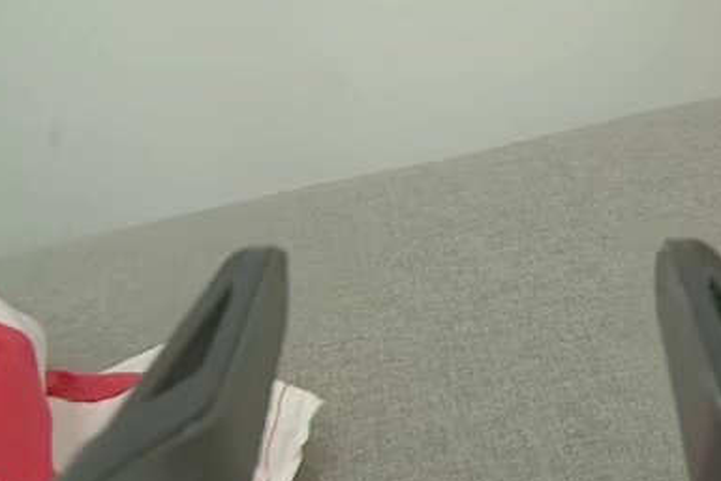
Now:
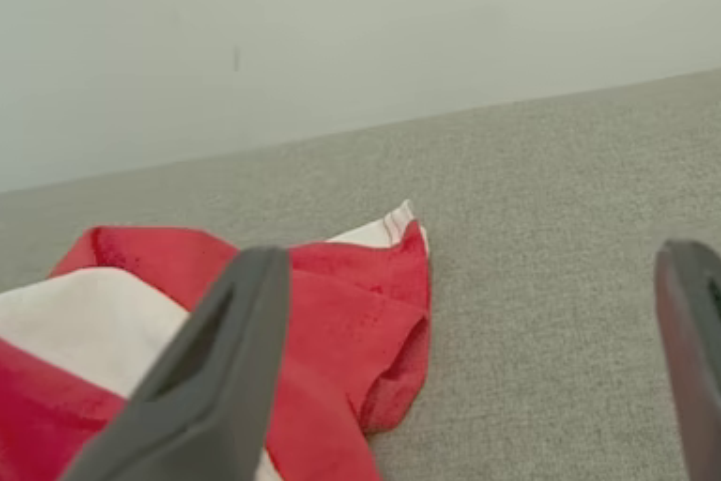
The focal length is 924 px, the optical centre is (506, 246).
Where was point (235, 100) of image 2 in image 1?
[52, 181]
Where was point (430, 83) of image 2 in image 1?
[266, 153]
